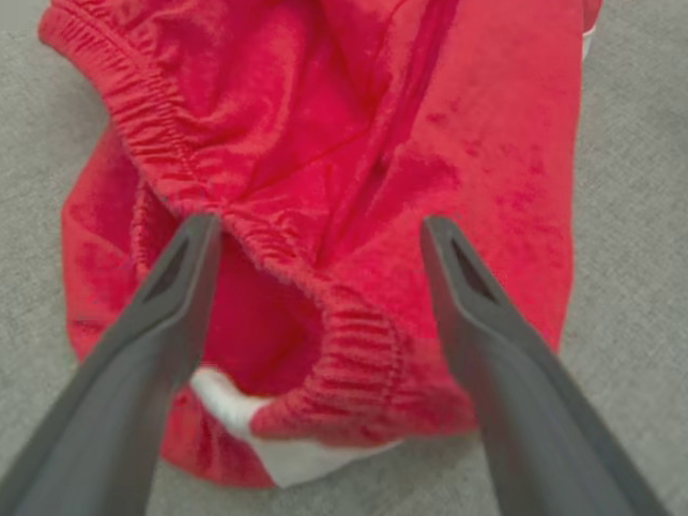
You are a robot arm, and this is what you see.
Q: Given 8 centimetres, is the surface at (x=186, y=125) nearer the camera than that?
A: Nope.
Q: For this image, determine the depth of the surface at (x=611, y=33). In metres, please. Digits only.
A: 0.240
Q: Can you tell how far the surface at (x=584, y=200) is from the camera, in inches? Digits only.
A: 7.3
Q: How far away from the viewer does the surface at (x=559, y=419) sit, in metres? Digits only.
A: 0.068
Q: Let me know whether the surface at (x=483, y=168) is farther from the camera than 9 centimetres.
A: Yep.
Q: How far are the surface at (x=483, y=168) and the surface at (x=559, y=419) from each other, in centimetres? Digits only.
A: 10.3
